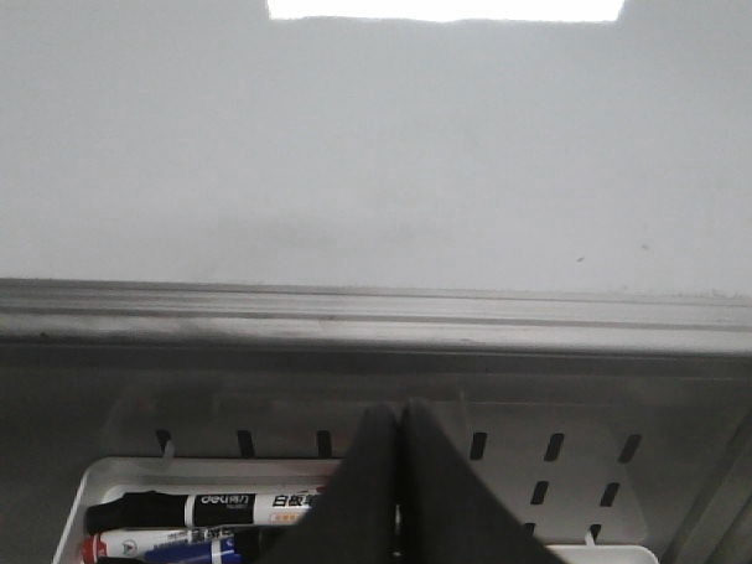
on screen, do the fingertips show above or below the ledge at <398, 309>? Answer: Below.
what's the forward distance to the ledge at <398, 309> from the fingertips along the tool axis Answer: Around 8.2 centimetres.
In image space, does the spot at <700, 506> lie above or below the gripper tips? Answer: Below.
